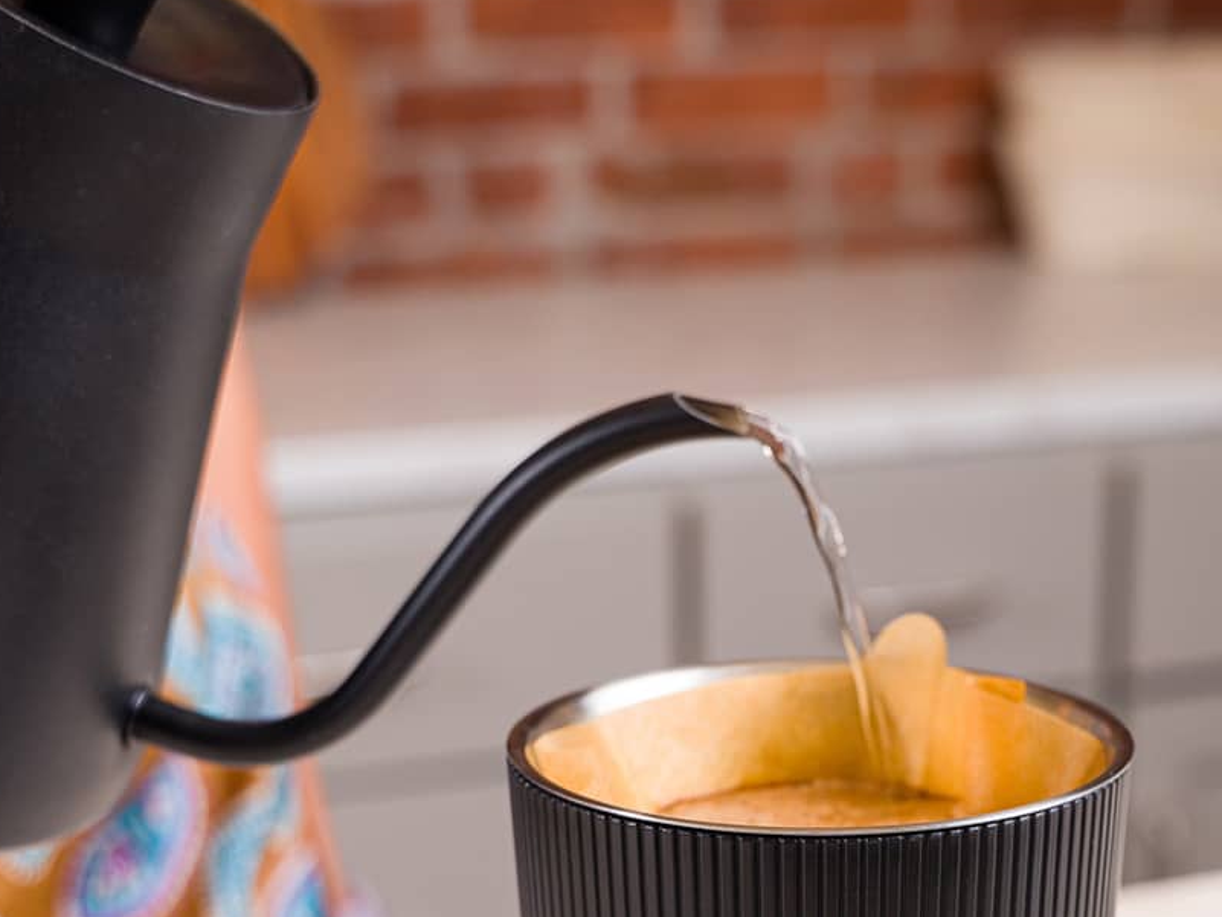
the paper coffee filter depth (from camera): 713 mm
